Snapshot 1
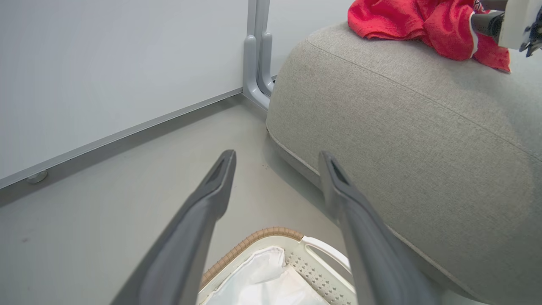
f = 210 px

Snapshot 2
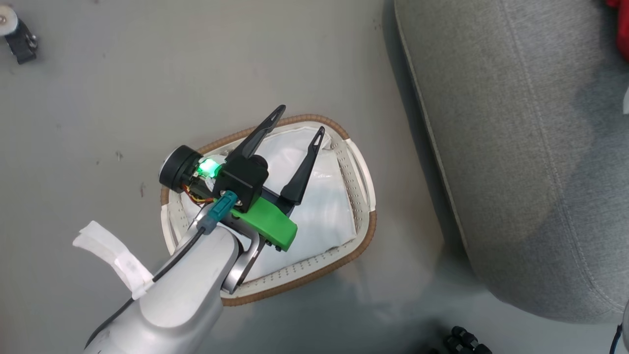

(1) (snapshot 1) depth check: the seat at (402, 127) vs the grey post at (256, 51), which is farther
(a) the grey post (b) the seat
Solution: a
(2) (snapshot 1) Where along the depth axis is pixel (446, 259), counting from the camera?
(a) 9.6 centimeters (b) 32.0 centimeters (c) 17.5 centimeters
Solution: b
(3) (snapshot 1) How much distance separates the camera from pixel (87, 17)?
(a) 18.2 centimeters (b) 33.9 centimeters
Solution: b
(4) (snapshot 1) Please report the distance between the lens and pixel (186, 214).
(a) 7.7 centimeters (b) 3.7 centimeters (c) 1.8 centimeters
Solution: a
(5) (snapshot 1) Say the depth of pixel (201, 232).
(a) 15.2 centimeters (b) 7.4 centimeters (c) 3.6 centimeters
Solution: b
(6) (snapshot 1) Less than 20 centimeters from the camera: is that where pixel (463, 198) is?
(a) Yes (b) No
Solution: b
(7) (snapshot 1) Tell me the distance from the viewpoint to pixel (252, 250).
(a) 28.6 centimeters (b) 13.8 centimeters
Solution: a
